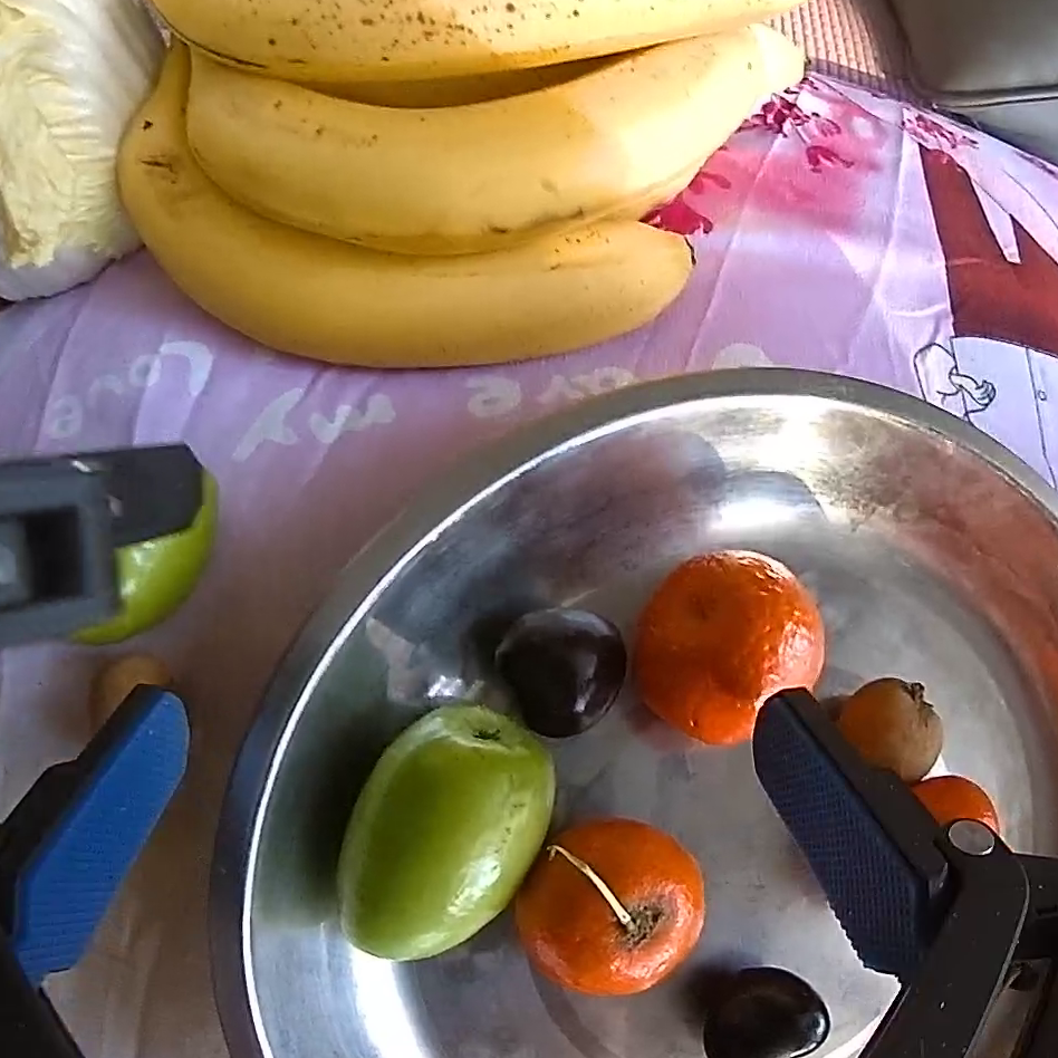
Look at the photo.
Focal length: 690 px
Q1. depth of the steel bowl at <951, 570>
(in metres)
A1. The camera is separated from the steel bowl at <951, 570> by 0.144 m.

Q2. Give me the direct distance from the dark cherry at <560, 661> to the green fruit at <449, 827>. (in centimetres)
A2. The 3D distance between the dark cherry at <560, 661> and the green fruit at <449, 827> comes to 4.1 cm.

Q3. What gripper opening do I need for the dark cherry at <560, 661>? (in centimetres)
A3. The dark cherry at <560, 661> is approximately 2.5 cm in width.

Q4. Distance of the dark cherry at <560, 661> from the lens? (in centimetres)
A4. The z-distance from the camera to the dark cherry at <560, 661> is 13.3 cm.

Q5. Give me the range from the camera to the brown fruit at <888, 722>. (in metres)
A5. From the viewpoint of this photo, the brown fruit at <888, 722> is 0.120 m away.

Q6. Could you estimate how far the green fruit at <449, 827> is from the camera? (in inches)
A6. The depth of the green fruit at <449, 827> is 4.3 in.

